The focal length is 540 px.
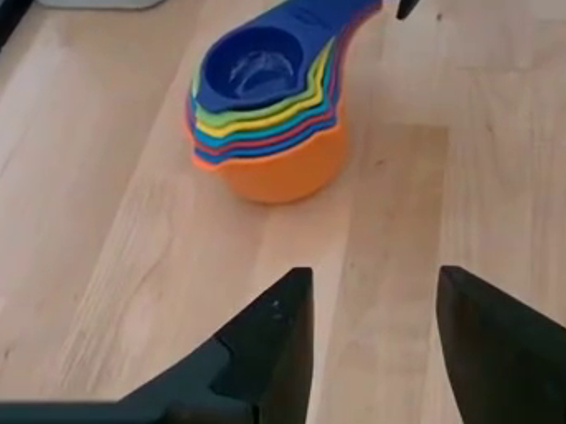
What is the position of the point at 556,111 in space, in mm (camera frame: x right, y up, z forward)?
(156, 57, 291)

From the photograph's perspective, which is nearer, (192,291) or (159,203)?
(192,291)

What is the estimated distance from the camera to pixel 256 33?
0.275 m

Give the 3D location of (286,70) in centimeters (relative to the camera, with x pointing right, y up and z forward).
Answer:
(0.2, 7.2, 27.0)

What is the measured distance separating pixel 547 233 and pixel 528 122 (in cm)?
7.1

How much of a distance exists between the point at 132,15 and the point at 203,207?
194 millimetres

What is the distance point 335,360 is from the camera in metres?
0.253

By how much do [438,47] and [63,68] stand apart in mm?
270

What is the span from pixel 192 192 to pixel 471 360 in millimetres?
254

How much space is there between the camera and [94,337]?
0.949 feet

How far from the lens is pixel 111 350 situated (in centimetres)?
28.3

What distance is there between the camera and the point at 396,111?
317 millimetres

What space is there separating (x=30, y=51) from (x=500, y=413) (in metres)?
0.443

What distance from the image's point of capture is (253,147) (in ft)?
0.848

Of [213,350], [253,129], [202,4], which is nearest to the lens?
[213,350]

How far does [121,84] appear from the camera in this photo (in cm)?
38.3

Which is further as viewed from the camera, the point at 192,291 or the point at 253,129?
the point at 192,291

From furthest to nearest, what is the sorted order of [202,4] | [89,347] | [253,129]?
[202,4], [89,347], [253,129]

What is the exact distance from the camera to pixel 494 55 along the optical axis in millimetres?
322

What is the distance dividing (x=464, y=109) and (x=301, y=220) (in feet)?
0.383

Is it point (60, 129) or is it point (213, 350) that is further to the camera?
point (60, 129)

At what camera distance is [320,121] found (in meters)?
0.258

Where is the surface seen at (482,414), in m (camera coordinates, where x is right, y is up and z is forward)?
(0.031, -0.032, 0.081)
